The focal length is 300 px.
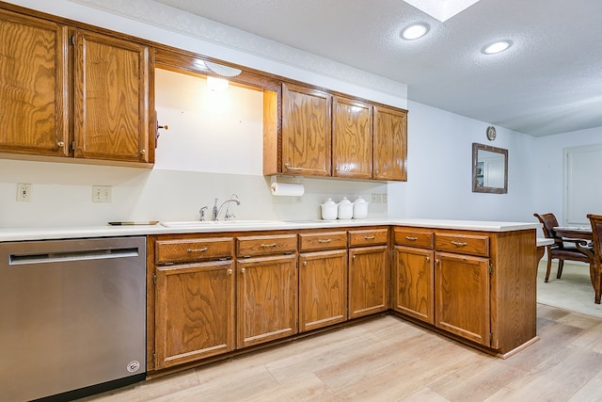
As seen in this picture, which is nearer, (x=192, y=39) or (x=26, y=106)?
(x=26, y=106)

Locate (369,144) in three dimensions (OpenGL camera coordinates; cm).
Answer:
(70, 58, -302)

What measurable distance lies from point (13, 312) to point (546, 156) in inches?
298

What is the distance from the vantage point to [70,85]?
175cm

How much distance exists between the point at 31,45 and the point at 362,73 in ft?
8.77

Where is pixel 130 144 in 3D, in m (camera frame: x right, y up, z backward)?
(-1.11, 0.37, -1.92)

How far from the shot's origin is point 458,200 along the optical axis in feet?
14.5

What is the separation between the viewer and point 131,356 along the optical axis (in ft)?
5.59

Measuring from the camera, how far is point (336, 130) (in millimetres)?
2820

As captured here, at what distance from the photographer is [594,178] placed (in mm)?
5070

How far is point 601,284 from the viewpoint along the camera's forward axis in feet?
11.0

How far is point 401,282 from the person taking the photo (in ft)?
8.97

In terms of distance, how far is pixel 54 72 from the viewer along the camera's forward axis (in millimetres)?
1708

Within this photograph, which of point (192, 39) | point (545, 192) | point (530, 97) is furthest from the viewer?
point (545, 192)

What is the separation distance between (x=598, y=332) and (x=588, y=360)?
67cm

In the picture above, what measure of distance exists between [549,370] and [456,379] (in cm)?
65

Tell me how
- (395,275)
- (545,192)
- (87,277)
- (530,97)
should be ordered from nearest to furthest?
1. (87,277)
2. (395,275)
3. (530,97)
4. (545,192)

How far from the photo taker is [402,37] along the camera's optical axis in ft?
8.04

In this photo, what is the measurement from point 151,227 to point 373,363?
171 centimetres

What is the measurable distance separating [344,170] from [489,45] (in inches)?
64.1

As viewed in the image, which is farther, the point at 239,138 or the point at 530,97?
the point at 530,97

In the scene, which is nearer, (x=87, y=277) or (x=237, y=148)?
(x=87, y=277)

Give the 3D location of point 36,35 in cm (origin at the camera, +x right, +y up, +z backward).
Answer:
(-150, 94, -168)
